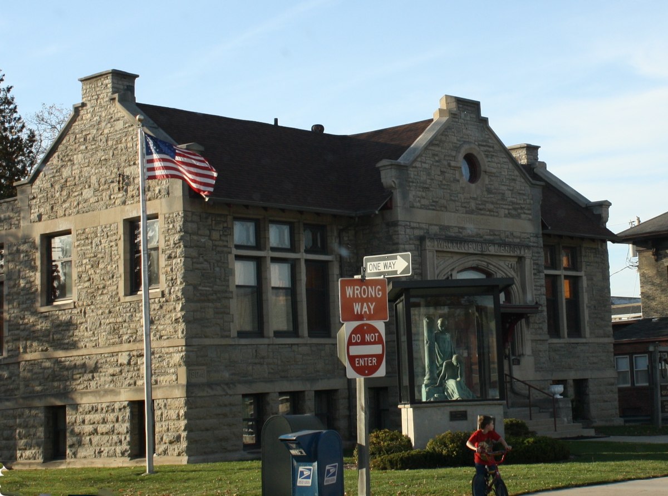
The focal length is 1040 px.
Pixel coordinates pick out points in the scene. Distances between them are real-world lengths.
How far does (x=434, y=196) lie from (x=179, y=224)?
7.00m

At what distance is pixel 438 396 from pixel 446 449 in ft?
3.87

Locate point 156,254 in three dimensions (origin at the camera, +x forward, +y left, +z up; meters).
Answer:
(23.92, 4.07, -0.15)

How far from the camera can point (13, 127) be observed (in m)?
44.2

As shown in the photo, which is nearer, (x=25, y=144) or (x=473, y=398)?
(x=473, y=398)

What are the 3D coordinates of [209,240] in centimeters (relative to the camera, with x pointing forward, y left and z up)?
(2352, 282, 17)

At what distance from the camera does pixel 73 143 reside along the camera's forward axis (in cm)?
2611

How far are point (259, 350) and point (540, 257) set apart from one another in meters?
9.46

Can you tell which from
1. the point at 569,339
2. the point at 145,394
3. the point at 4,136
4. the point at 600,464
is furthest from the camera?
the point at 4,136

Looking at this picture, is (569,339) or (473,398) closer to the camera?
(473,398)

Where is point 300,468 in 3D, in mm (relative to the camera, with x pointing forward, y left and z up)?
(12273, 390, -2599)

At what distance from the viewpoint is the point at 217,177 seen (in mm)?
24219

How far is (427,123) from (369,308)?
1782cm

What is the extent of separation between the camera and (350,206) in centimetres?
2617

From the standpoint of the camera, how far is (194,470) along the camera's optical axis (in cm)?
2041

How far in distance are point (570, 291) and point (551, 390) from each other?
6084mm

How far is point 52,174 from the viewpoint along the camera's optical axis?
26516mm

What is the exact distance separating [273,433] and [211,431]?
10.1 meters

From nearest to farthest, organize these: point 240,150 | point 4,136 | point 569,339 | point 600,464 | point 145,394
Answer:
point 600,464
point 145,394
point 240,150
point 569,339
point 4,136

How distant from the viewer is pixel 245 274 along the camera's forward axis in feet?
80.1

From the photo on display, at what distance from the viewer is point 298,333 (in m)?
25.1

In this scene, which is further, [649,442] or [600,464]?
[649,442]

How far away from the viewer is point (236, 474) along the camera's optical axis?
18719 mm
